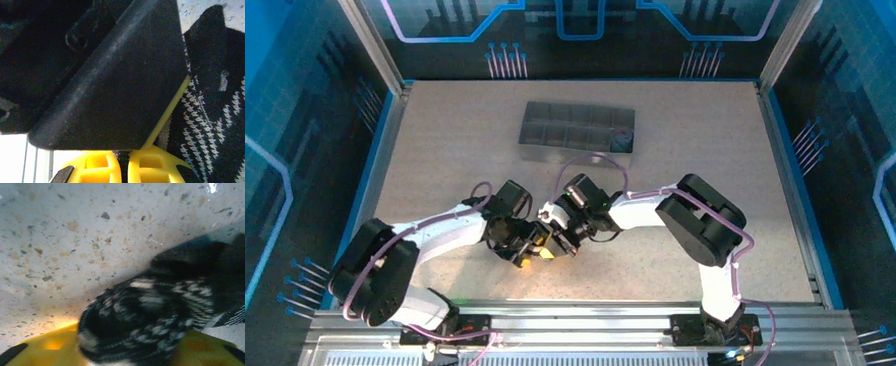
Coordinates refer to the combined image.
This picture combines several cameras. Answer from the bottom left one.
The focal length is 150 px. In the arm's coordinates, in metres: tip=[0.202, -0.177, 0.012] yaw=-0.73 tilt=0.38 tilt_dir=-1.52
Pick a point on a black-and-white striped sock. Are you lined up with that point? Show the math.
Black-and-white striped sock: at (145, 316)
Spot straight below the gripper: (121, 320)
Offset right in the picture: about 0.006 m
Offset up in the picture: about 0.032 m
Picture right, in the arm's axes = (cos(yaw), sin(yaw)) = (cos(-0.73), sin(-0.73)) = (0.745, -0.667)
Picture up, in the arm's axes = (-sin(yaw), cos(yaw)) = (0.667, 0.745)
Move = offset right * picture right + offset up * picture up = 0.006 * (0.745, -0.667) + 0.032 * (0.667, 0.745) = (0.026, 0.020) m
Target = tip + move = (0.202, -0.177) + (0.026, 0.020) = (0.228, -0.157) m
Length of the move = sqrt(0.026^2 + 0.020^2) = 0.033 m
Lined up (within 0.02 m)? 0.033 >= 0.02, so no
